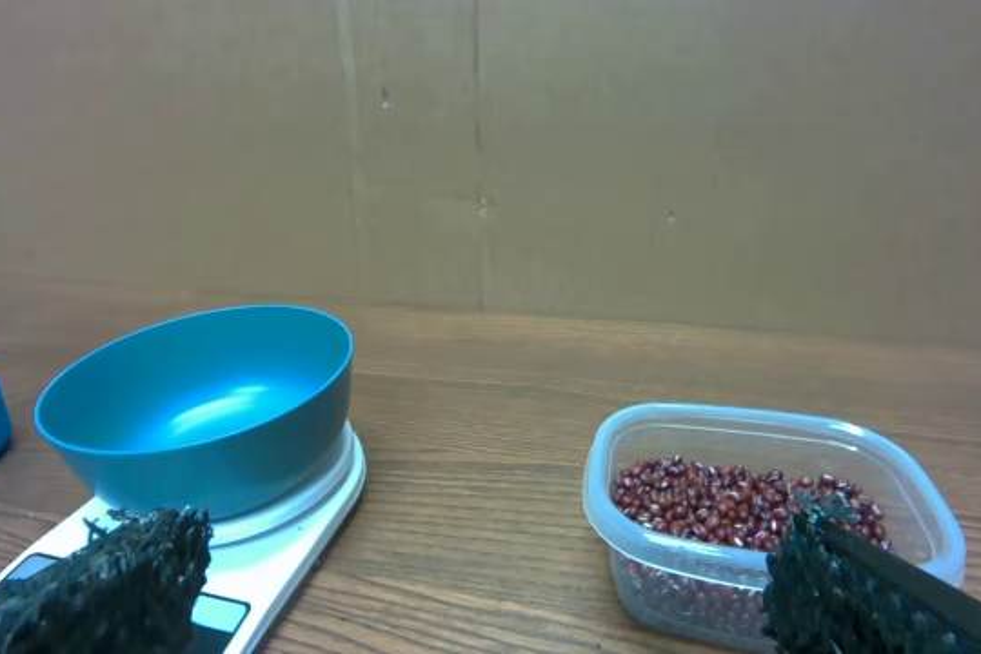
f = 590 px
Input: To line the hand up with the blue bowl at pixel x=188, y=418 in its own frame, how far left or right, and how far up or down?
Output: 0.209 m left, then 0.150 m down
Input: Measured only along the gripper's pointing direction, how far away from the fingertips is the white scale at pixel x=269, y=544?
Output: 0.168 m
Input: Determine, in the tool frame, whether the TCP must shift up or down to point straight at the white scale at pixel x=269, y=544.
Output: down
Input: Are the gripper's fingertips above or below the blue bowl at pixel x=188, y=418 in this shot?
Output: below
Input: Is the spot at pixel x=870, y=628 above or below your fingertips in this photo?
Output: below
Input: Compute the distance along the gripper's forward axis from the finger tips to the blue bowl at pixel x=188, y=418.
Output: 0.259 m
